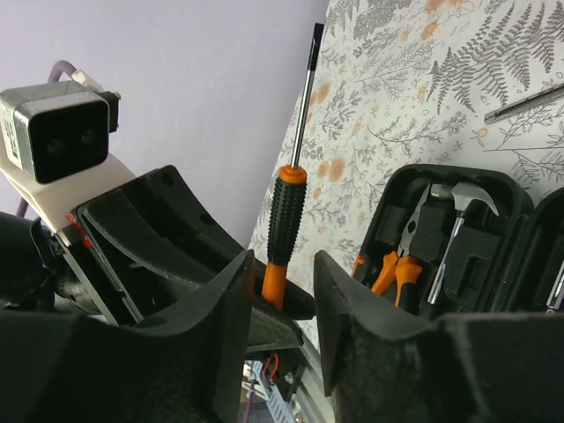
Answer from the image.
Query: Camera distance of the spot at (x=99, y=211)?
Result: 0.165 meters
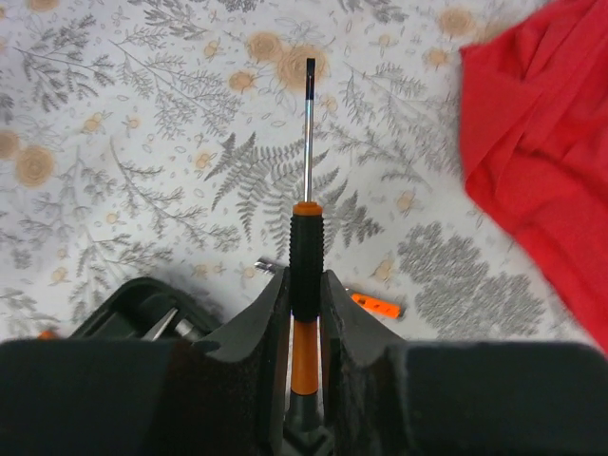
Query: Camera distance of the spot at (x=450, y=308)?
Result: 0.289 meters
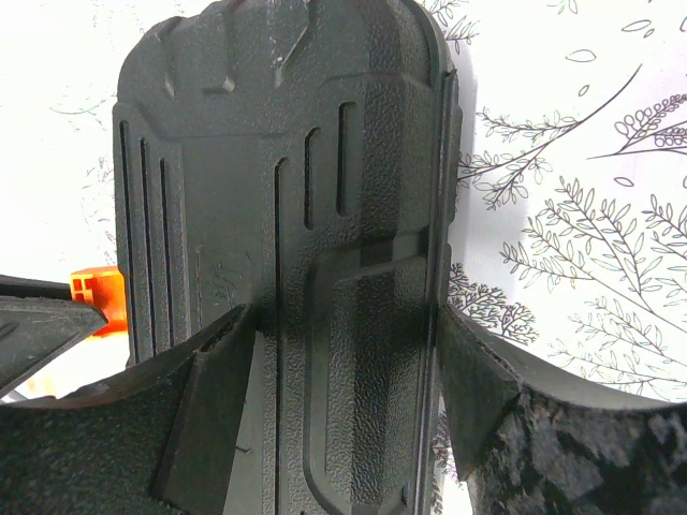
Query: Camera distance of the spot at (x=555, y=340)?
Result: 0.157 meters
